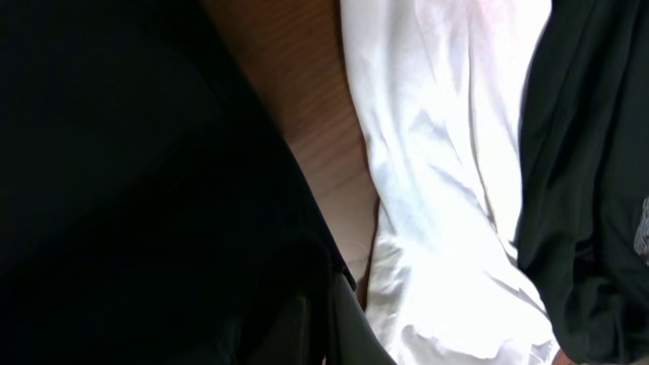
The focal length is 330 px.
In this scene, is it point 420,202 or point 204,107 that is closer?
point 204,107

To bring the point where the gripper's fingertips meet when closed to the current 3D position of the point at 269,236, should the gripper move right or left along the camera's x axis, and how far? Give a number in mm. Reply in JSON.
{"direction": "left", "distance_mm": 32}

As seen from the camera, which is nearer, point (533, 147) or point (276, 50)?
point (276, 50)

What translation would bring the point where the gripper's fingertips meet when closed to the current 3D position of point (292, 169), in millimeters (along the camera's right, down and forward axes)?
(-17, -42, 105)

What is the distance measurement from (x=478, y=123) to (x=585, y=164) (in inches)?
3.32

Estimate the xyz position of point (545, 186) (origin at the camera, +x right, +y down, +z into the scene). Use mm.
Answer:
(154, 3, 225)

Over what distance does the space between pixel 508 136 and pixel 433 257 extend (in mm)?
93

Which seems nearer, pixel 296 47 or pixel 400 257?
pixel 296 47

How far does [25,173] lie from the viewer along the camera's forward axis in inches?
6.59

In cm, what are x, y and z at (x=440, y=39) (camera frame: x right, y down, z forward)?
(6.7, -7.9, 18.3)

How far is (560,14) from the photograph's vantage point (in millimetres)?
189

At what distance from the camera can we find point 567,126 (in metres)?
0.212

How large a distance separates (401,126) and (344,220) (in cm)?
7.1

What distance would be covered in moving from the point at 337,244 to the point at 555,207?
157 mm

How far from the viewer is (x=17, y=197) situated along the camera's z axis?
6.69 inches

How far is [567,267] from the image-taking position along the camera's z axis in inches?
9.56

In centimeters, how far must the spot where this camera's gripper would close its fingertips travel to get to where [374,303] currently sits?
15.4

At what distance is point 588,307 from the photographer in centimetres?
24.6

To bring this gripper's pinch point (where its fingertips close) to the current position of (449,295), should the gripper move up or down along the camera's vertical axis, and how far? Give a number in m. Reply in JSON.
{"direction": "down", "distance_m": 0.045}

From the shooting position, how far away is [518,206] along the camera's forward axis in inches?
9.04

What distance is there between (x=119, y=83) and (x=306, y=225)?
0.425 feet

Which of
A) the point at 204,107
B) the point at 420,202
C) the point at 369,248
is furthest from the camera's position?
the point at 369,248

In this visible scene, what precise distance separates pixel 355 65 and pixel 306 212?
0.092m

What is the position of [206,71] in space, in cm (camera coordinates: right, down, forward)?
(-6.1, -5.8, 17.5)

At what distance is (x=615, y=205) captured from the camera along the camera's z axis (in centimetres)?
23.8

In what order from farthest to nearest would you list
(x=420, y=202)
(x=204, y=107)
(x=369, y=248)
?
(x=369, y=248)
(x=420, y=202)
(x=204, y=107)

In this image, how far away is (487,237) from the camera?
21.8 centimetres
